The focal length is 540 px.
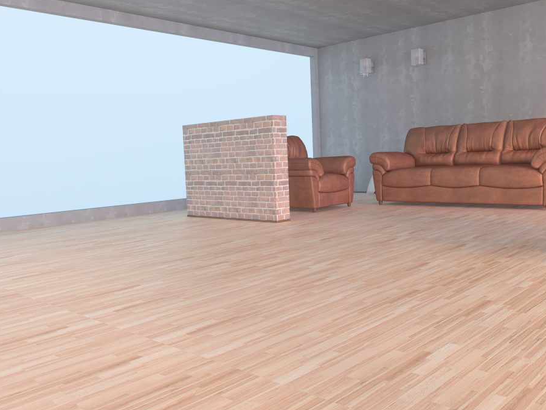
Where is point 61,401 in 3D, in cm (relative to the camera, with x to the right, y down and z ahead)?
(-59, 54, 148)

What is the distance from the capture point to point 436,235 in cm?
414

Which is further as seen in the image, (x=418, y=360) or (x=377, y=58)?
(x=377, y=58)

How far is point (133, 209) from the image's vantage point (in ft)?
22.0

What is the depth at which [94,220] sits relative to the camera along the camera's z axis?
6282mm

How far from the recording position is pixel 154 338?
1.98 metres

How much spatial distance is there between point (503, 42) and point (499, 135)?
1634mm

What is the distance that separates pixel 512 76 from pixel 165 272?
5947mm

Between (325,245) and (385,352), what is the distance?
2.14 meters

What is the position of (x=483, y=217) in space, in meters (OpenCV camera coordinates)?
(1.98, 0.12, 5.12)

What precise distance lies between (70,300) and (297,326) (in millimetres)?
1202

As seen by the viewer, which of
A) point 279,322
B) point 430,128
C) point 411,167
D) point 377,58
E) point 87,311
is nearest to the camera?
point 279,322

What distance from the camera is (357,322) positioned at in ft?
6.83

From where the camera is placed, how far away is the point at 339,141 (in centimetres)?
917

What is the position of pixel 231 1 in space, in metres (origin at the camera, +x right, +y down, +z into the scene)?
(-0.49, -2.37, 6.29)

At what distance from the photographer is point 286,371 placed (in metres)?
1.63

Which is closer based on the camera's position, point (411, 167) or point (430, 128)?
point (411, 167)

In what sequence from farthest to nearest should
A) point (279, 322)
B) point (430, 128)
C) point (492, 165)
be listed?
1. point (430, 128)
2. point (492, 165)
3. point (279, 322)

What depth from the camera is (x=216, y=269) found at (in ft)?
10.5

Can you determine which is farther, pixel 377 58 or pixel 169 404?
pixel 377 58

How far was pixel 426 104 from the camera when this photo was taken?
806 centimetres

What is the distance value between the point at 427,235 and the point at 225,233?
1.69 metres

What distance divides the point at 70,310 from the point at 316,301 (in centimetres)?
111
